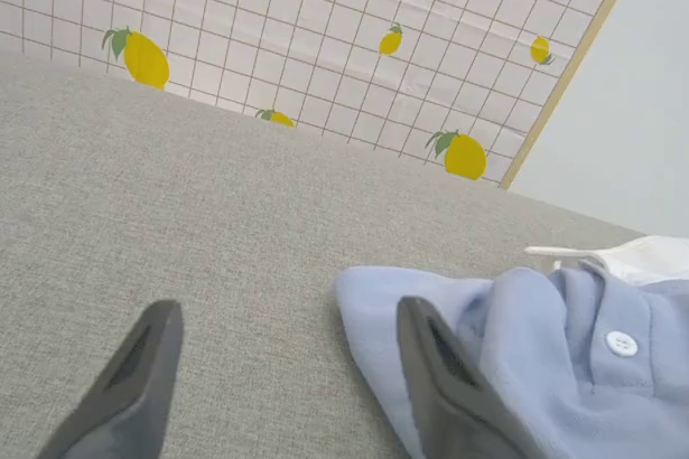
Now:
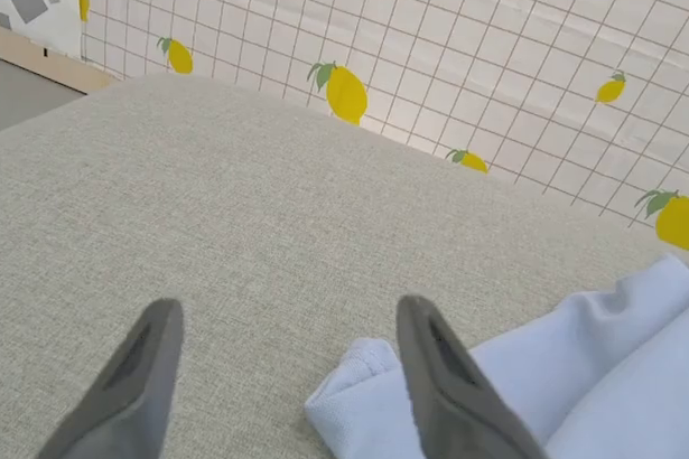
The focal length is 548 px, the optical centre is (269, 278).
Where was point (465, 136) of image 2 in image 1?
[269, 95]
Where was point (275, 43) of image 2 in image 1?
[60, 10]
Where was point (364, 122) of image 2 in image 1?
[170, 88]
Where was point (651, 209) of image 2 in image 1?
[438, 149]
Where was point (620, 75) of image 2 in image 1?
[396, 27]
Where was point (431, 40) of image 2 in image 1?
[222, 1]
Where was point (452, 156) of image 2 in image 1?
[260, 115]
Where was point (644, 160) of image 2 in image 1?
[427, 105]
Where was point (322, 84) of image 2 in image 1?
[118, 52]
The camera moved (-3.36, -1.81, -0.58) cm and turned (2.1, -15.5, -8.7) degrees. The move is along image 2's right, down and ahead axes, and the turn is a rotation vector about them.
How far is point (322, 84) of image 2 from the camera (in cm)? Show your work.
Same point in image 1: (118, 52)
Lens distortion: small
Corrected for the turn = (118, 52) rotated by (-2.1, 15.5, 8.7) degrees = (303, 73)
Parallax in x = 303 − 322 = -19 px
Pixels from centre = 303 − 269 = 34 px
Depth = (focal length × move right − pixels from centre × move ahead) / parallax = (548 × (-3.36) − 34 × (-0.58)) / (-19) = (-1841.28 − (-19.72)) / (-19) = -1821.56 / (-19) = 95.9 cm
